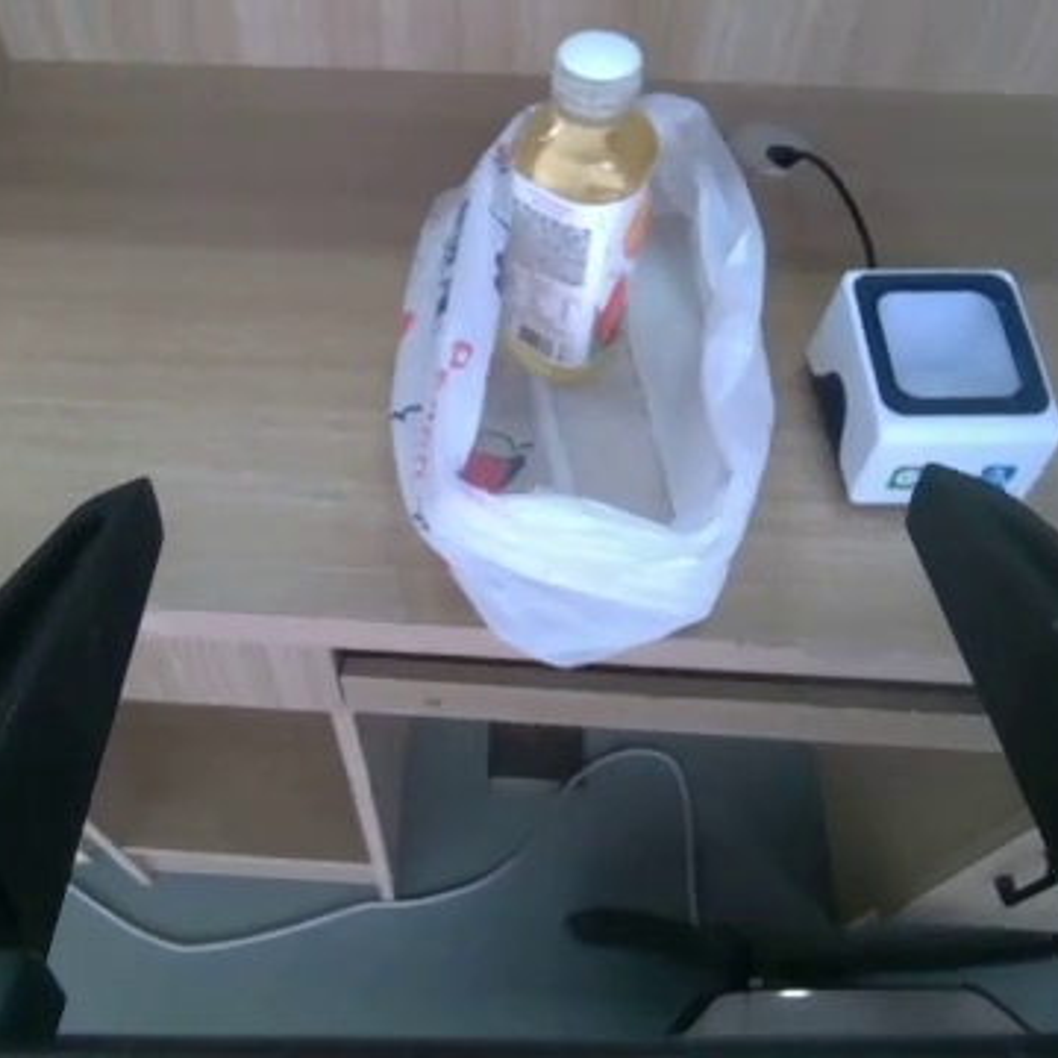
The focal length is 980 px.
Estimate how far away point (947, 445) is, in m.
0.458
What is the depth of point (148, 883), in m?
1.065
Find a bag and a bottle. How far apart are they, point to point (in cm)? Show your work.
Bag: at (568, 451), depth ~ 51.3 cm
Bottle: at (589, 136), depth ~ 42.9 cm
Difference in the image plane ~ 13.0 cm
Depth difference = 51.3 - 42.9 = 8.4 cm
Total distance = sqrt(difference in the image plane**2 + depth difference**2) = sqrt(13.0**2 + 8.4**2) = 15.5 cm
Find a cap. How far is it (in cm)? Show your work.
Location: (601, 57)
Edges: (553, 74), (642, 74)
Apparent size = 642 - 553 = 89 px
True size ~ 3.7 cm
Depth = focal length * true size / apparent size = 980 * 3.7 / 89 = 40.7 cm
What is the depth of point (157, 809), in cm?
99.4
